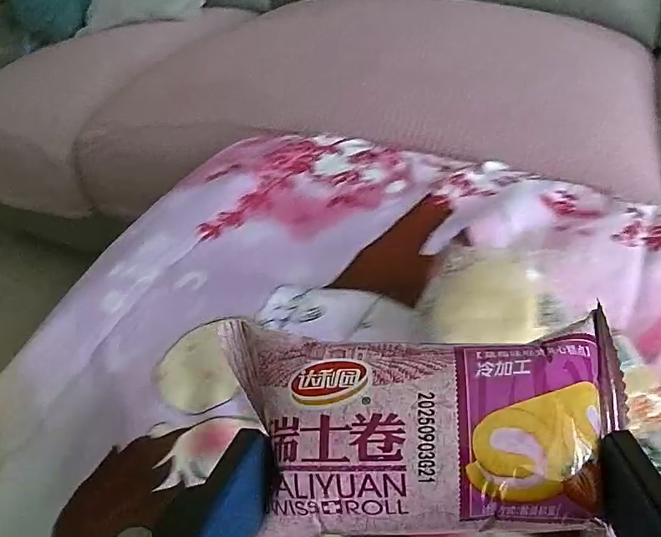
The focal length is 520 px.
Input: Has pixel <130, 462> got more than 0.36 m of space between it and the camera? (yes/no)
Output: no
Input: What's the as-the-crow-flies distance from pixel <280, 173> to pixel <130, 462>? Tell me briefly.
Output: Around 0.253 m, point to point.
Input: how far away is pixel <440, 287> from the camera in this shot
Tell me briefly.
Output: 0.242 m, roughly.
Input: How far does the camera sit from pixel <373, 408>? Tell me briefly.
Output: 0.105 m.
Input: Ranking pixel <291, 462> and pixel <409, 127> by distance from the camera, which comes out farther? Tell me briefly.
Output: That's pixel <409, 127>.
Input: Compare the depth of pixel <280, 173> and pixel <374, 301>; which is closer to the camera? Tell me briefly.
Output: Pretty sure it's pixel <374, 301>.
Input: What is the Euclidean distance between pixel <291, 462> and pixel <374, 301>? Tell me briefly.
Output: Just about 0.188 m.
